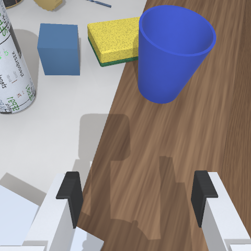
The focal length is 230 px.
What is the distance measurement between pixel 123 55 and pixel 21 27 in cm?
15.6

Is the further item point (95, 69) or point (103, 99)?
point (95, 69)

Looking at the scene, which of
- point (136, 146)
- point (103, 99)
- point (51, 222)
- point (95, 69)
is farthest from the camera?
point (95, 69)

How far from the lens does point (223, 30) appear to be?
38.4 centimetres

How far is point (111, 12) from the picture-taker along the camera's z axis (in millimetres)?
371

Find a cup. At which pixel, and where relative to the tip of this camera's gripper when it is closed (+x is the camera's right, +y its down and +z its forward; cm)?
[173, 37], offset (5.1, -14.4, 13.3)

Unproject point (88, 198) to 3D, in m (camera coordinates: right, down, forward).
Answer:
(-0.036, 0.070, 0.218)

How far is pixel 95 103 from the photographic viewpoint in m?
0.274

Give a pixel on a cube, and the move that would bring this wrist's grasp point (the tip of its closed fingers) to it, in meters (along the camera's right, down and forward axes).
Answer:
[59,49], offset (-0.081, -0.122, 0.120)

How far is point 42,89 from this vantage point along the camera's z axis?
0.277m

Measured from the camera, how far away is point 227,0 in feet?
1.435

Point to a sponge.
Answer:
(114, 41)

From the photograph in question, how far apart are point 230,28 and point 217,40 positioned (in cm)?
5.0

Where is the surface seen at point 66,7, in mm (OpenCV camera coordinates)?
(-95, -189, 366)

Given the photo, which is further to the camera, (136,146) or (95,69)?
(95,69)

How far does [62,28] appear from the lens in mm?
273

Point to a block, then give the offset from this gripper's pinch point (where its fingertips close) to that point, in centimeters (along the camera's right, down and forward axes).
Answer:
[11,220], offset (-8.9, 3.2, 3.1)

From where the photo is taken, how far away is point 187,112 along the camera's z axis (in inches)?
11.18

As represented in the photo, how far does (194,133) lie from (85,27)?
228mm

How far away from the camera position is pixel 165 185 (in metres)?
0.232

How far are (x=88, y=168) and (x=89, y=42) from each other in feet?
0.625
